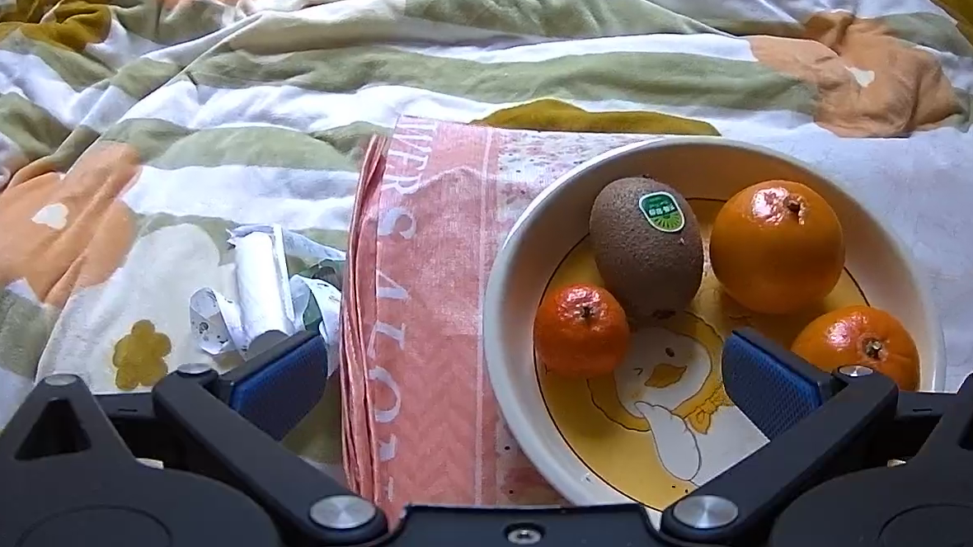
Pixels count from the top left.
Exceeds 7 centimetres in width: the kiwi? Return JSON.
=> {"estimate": false}
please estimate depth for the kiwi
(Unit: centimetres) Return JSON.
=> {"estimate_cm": 24.9}
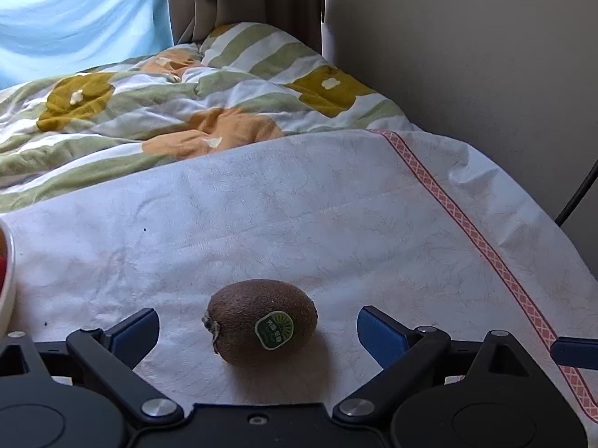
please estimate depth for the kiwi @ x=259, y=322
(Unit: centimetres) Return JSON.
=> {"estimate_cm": 16.8}
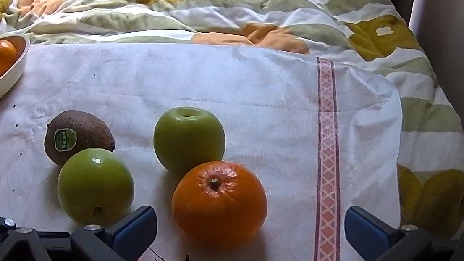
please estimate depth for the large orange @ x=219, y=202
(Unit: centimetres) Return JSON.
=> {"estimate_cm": 17.6}
